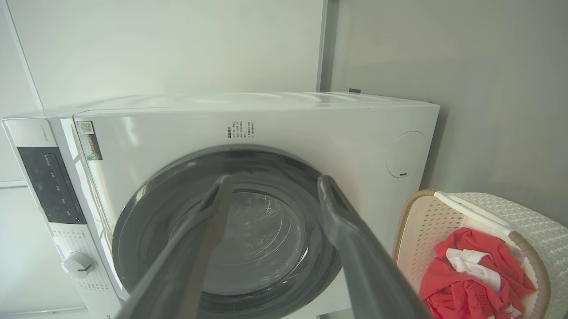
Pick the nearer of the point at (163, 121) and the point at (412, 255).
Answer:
the point at (163, 121)
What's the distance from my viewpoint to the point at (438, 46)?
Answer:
46.7 centimetres
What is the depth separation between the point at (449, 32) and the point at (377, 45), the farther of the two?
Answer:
23.6 centimetres
